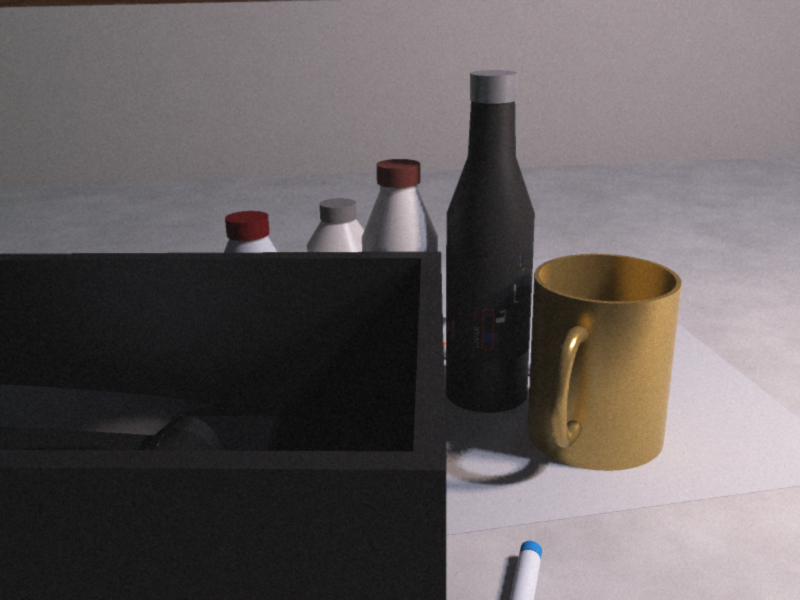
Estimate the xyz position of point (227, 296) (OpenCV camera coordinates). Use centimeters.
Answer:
(-11.5, -0.2, 56.9)

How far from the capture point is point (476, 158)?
0.56 m

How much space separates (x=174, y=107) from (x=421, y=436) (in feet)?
3.30

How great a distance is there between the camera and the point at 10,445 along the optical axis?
57.1cm

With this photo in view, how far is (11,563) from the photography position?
34.8 centimetres

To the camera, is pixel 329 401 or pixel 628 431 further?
pixel 329 401

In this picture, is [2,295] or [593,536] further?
[2,295]

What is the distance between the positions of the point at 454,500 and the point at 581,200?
0.70 meters

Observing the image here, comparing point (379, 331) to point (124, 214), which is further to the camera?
point (124, 214)

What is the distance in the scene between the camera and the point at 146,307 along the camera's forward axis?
0.57m

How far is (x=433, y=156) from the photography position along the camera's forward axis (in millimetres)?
1293

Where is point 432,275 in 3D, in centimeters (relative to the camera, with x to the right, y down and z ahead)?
(2.0, -1.5, 52.3)

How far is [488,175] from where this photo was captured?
554mm

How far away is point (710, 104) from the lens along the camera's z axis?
1299 millimetres

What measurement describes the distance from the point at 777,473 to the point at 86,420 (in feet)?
1.33

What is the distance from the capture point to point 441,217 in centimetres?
106.5

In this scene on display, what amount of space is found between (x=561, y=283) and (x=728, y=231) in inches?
19.73

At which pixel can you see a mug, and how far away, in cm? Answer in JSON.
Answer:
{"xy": [605, 359], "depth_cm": 50.7}
